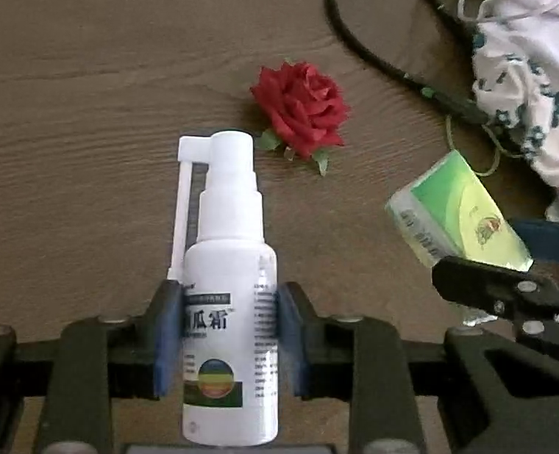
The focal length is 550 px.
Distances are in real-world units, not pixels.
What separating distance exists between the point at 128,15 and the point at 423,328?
0.270 m

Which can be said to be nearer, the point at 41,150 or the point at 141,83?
the point at 41,150

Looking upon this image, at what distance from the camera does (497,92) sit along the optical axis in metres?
0.395

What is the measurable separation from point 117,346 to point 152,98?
236mm

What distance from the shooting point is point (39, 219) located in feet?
0.851

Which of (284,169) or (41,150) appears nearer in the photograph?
(41,150)

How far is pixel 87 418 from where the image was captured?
0.228ft

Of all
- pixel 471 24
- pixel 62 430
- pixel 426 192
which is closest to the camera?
pixel 62 430

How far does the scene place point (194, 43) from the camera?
33.8 centimetres

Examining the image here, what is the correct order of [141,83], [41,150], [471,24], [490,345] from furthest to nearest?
[471,24], [141,83], [41,150], [490,345]

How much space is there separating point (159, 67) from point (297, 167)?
10.5 centimetres

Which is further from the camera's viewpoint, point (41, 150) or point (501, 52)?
point (501, 52)

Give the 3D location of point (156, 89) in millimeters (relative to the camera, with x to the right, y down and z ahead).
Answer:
(-73, -81, 314)

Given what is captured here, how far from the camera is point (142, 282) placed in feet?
0.880

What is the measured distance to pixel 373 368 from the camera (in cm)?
8.7

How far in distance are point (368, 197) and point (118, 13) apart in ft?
0.652

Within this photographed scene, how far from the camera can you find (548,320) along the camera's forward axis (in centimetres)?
16.1

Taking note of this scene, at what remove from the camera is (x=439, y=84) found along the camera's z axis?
409 mm

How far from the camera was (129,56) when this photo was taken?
315 mm

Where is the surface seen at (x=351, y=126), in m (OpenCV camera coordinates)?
(0.048, -0.065, 0.358)

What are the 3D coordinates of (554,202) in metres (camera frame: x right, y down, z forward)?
(0.220, -0.014, 0.402)

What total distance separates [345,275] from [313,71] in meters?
0.119

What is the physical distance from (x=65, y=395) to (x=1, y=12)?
305mm
